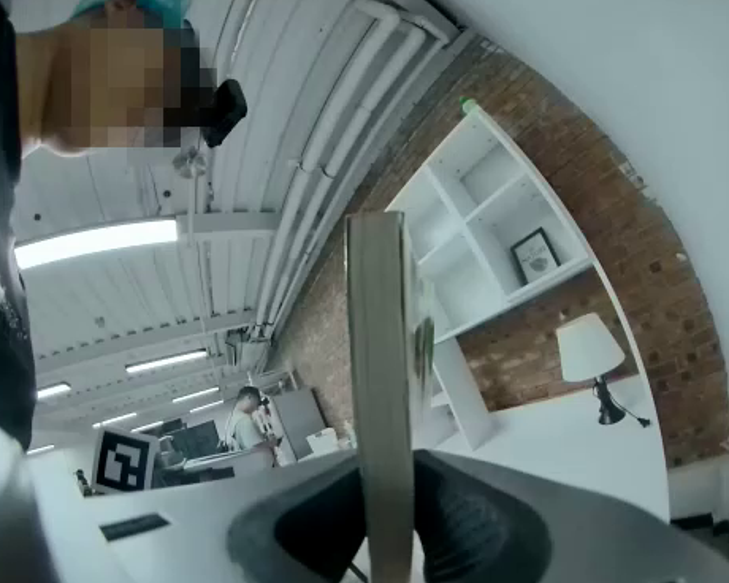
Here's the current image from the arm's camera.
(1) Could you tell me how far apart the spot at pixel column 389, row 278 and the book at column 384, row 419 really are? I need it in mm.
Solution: 51mm
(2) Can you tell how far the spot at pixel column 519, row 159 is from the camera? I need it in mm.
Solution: 603mm
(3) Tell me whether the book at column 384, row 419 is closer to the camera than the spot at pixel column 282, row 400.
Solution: Yes
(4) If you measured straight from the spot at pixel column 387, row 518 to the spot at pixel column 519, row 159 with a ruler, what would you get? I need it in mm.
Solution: 855mm
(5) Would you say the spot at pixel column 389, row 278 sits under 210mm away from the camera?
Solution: Yes
